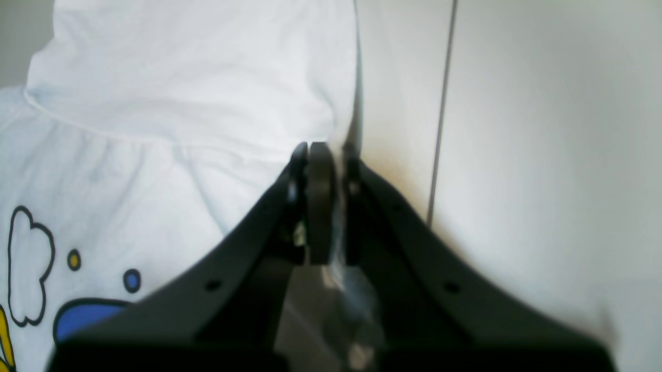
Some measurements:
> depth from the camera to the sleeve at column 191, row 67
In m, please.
about 0.143 m
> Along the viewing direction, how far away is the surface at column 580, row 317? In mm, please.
about 95 mm
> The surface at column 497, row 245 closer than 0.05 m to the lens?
no
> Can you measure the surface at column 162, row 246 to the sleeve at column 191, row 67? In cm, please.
about 9.0 cm
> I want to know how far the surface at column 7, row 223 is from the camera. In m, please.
about 0.159 m
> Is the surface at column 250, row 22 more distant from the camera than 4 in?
yes
